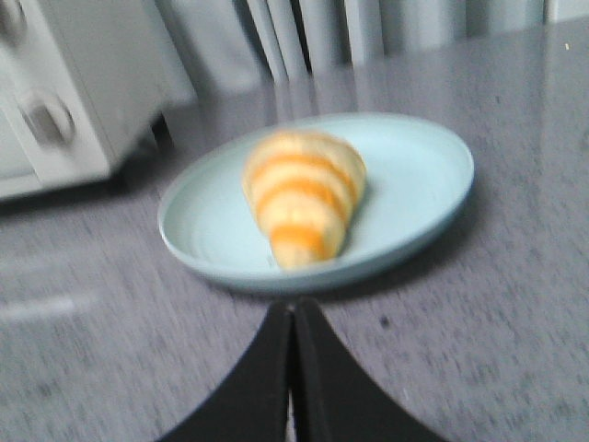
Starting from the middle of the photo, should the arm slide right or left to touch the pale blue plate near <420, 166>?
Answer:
right
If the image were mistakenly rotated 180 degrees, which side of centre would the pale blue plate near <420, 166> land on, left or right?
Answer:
left
